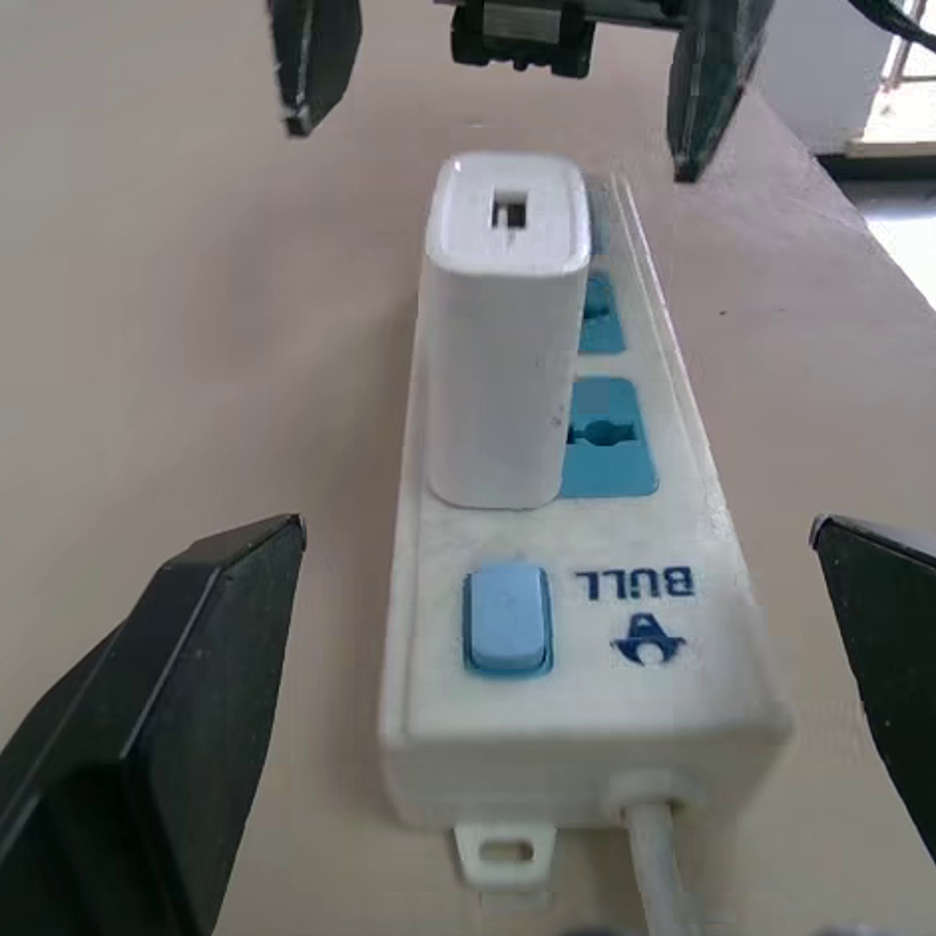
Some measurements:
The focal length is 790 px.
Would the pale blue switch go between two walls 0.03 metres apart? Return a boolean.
True

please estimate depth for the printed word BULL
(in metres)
0.117

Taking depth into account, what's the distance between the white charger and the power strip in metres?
0.047

